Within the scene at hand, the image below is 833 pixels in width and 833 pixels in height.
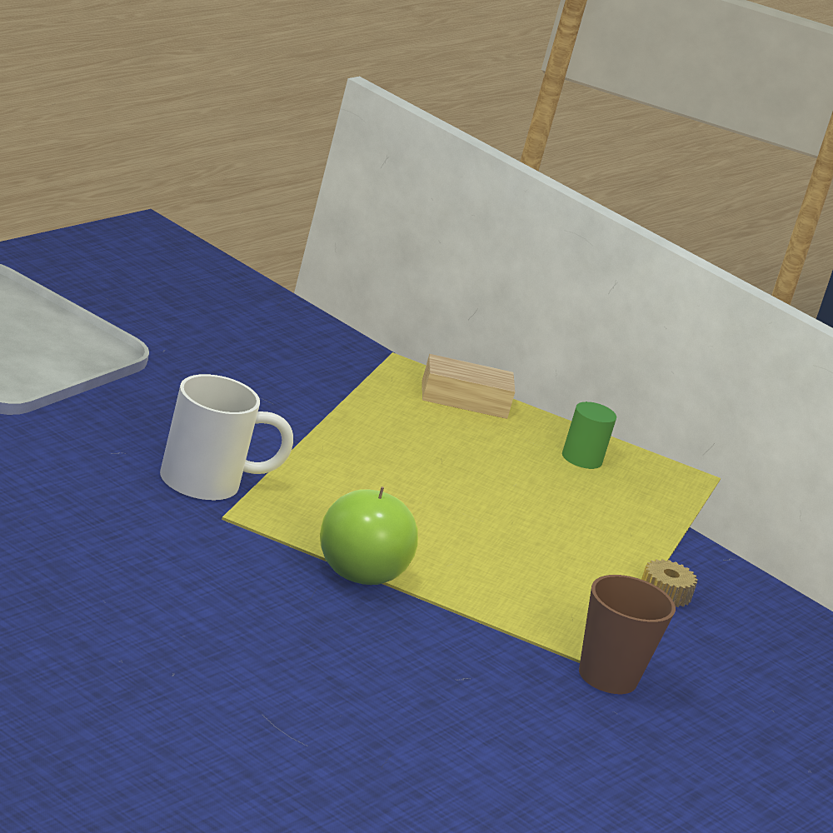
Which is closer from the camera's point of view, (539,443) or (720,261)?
(539,443)

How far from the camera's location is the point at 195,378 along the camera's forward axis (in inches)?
96.96

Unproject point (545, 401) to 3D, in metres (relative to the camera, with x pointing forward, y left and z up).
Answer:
(3.084, -0.137, 0.016)

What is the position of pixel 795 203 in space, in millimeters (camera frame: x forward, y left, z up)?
(5684, -745, 418)

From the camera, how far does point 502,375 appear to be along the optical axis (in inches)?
108.24

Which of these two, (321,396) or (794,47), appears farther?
(794,47)

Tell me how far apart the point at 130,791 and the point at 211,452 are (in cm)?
44.8

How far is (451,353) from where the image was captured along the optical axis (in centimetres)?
315.0

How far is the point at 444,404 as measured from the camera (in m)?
2.729

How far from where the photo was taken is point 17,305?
8.838 feet

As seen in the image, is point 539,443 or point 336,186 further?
point 336,186

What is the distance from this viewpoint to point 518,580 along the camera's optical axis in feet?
8.076

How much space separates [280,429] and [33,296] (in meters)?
0.375

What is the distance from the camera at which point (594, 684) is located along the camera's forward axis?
2.332m

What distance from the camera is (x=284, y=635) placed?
7.518 ft

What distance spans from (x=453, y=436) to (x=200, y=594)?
0.433 meters

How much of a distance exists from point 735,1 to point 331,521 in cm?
163.3

